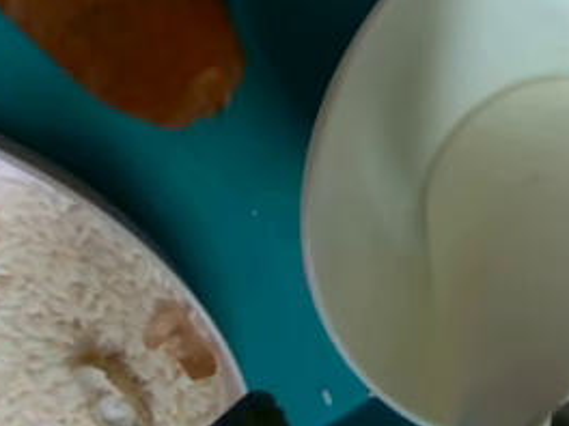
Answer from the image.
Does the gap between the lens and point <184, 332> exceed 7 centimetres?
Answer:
yes
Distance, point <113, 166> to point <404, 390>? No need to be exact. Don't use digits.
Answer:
eight centimetres
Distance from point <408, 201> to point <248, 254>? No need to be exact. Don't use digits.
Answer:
five centimetres
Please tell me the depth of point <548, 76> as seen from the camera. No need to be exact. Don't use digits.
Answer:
fourteen centimetres
